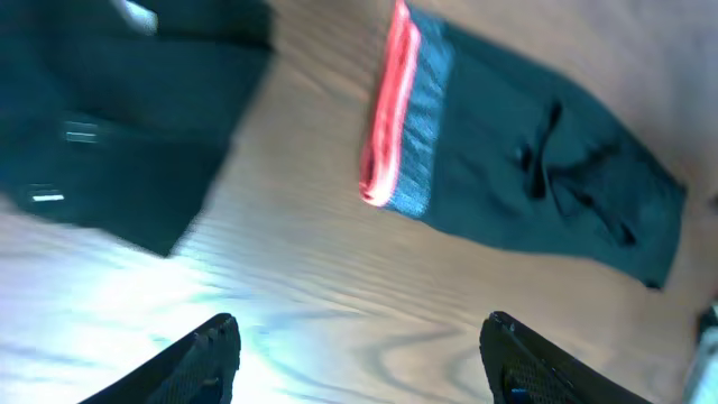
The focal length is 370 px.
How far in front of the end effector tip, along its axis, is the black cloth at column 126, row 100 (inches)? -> 5.9 inches
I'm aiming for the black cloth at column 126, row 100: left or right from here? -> left
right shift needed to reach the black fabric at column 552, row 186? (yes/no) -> yes
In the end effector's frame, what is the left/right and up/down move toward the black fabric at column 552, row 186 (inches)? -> 8.1 inches right, 3.4 inches down
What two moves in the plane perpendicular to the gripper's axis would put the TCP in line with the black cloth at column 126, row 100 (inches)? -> 5.5 inches left, 1.3 inches up
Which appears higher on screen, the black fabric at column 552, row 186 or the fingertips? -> the black fabric at column 552, row 186
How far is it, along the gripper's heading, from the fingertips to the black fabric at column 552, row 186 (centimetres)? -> 29.0 centimetres
